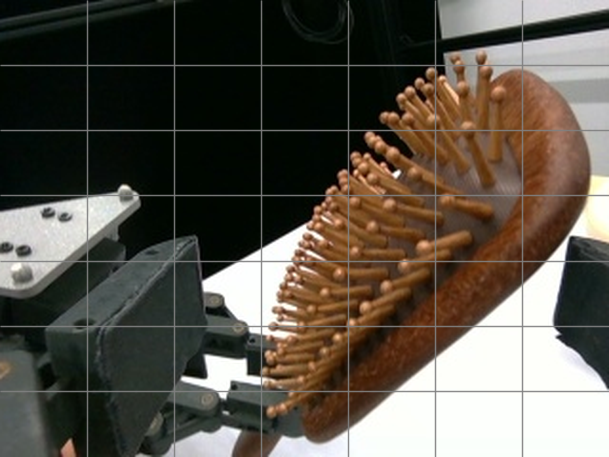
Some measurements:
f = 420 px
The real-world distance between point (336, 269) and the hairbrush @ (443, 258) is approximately 3 cm.
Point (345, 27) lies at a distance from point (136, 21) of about 68 cm.
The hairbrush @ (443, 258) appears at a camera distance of 9 cm.
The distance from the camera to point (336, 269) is 11 cm.
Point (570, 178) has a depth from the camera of 7 cm.
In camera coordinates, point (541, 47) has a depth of 128 cm.
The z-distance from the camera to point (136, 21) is 111 cm.
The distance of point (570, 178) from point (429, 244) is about 3 cm.
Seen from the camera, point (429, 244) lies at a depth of 9 cm.
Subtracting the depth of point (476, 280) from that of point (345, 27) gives 136 cm.
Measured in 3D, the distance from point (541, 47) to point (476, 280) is 153 cm.
